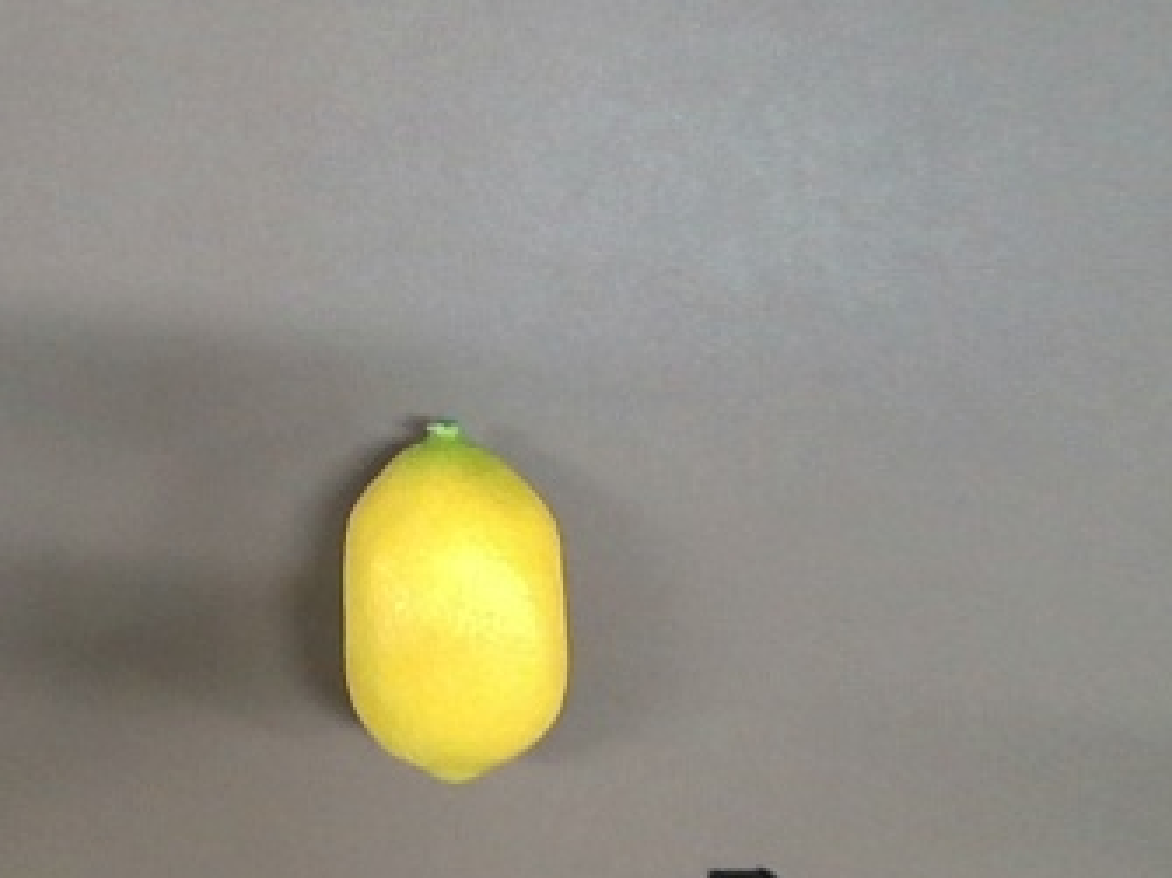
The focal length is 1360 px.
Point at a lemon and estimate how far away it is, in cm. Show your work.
Location: (456, 606)
Edge pixels: (456, 425), (456, 781)
Size in pixels = 781 - 425 = 356 px
Actual size: about 9.5 cm
Depth = focal length * actual size / size in pixels = 1360 * 9.5 / 356 = 36.3 cm
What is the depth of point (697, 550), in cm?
38.3
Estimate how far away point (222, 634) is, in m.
0.39
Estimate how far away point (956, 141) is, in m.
0.37
